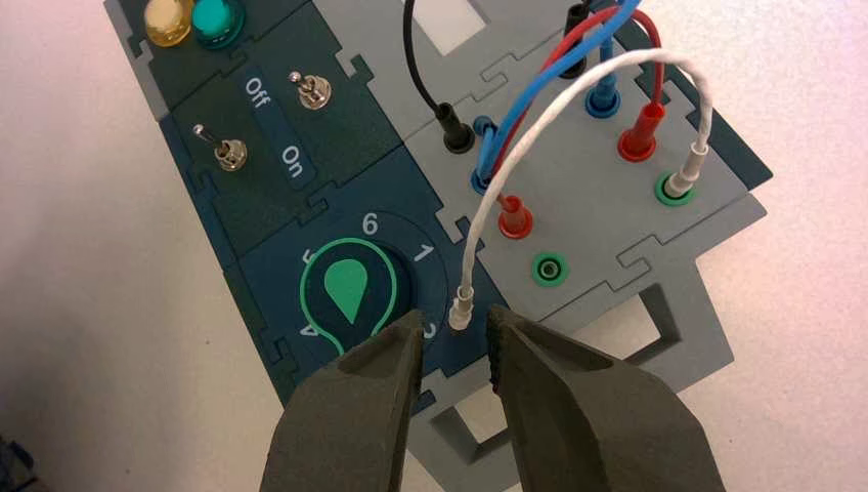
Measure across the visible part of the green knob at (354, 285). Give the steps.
Real span: about 4.3 cm
Edges: (307, 321), (392, 258)
Apparent span = sqrt((392 - 307)^2 + (321 - 258)^2) = 106 px
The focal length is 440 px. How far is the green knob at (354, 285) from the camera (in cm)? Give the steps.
Distance = focal length * real span / apparent span = 440 * 4.3 / 106 = 17.8 cm
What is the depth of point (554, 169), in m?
0.18
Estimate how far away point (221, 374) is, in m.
0.30
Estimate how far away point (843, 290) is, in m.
0.22
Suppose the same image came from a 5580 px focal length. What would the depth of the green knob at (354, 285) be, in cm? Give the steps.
Distance = focal length * real span / apparent span = 5580 * 4.3 / 106 = 226.4 cm
